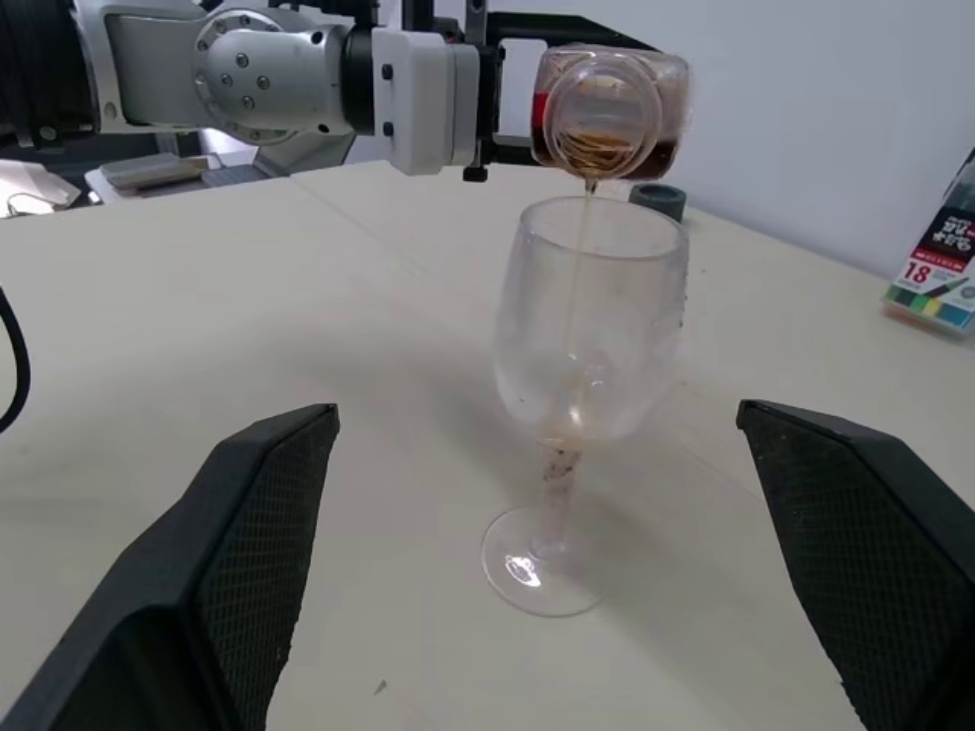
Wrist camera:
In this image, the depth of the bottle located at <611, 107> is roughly 21.7 centimeters.
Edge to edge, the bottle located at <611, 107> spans 5.7 centimeters.
